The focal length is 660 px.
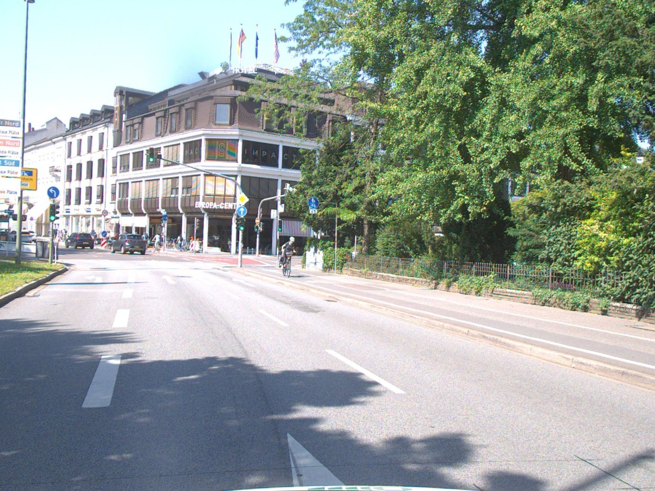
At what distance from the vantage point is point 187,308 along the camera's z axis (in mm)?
15275

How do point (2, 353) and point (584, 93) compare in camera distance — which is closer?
point (2, 353)

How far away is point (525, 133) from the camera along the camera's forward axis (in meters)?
19.4

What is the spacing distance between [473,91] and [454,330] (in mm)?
9744

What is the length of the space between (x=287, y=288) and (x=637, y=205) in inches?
524

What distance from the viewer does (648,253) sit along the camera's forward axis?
14.5 m

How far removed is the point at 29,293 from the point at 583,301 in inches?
580

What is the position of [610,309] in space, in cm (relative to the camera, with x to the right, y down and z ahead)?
(659, 142, 1545)

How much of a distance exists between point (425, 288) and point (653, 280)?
33.0 ft

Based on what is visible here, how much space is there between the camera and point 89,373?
7.68 meters

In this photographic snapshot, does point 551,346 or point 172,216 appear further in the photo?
point 172,216

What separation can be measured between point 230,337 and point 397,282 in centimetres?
1697

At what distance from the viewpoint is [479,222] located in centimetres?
2201

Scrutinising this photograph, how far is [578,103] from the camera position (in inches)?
705

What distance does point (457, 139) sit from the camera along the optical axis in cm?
2041

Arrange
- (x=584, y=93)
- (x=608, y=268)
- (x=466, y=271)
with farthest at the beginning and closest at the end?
1. (x=466, y=271)
2. (x=584, y=93)
3. (x=608, y=268)

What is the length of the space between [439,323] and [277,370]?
242 inches

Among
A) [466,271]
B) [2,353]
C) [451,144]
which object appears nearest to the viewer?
[2,353]

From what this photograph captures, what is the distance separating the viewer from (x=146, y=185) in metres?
74.8

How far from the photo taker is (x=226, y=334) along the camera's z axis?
11066mm

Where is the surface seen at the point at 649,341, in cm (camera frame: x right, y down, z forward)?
(540, 154, 1113)

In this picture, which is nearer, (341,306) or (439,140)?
(341,306)

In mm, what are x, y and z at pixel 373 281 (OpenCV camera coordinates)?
(1917, 1429, 27662)
